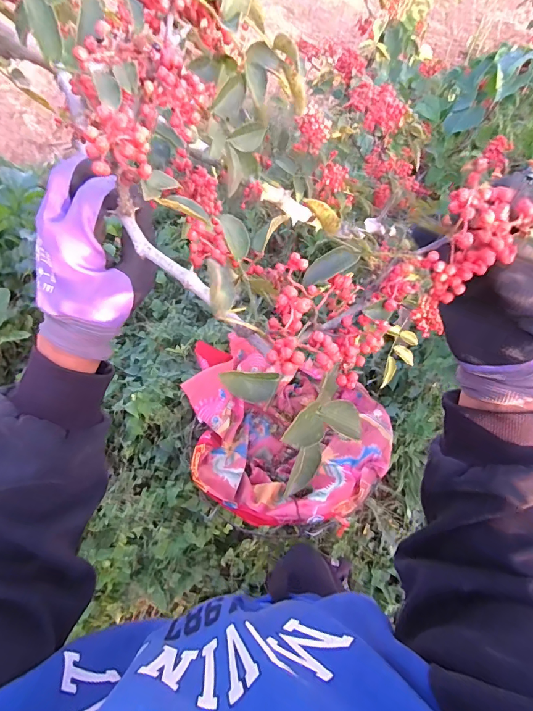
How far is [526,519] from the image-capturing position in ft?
0.922

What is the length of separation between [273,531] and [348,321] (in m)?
1.124

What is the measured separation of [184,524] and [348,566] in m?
0.547

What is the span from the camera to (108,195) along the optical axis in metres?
0.241

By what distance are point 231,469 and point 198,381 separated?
314 mm

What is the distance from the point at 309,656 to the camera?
10.82 inches

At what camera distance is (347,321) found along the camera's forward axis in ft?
0.718

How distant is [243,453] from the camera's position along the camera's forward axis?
1.265 m

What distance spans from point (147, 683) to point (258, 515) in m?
0.845

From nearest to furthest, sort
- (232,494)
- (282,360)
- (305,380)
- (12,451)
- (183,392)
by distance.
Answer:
(282,360) → (12,451) → (232,494) → (183,392) → (305,380)

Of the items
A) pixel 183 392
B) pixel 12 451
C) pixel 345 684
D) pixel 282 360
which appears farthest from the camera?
pixel 183 392

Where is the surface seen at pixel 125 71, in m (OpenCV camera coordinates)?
(-0.072, -0.146, 0.197)

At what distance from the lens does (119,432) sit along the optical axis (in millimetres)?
1336

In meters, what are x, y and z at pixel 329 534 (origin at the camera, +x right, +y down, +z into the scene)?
(0.196, 0.562, 1.206)

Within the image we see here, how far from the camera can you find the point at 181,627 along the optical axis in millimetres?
315

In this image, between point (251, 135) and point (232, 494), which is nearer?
point (251, 135)

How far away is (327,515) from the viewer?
103.2cm

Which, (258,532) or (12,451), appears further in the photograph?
(258,532)

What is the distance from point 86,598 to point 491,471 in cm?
35.4

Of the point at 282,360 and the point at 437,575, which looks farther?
the point at 437,575

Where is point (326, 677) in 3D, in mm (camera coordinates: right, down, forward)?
(39, 212, 253)

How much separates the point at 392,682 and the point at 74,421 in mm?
282

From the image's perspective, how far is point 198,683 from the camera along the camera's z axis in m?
0.249
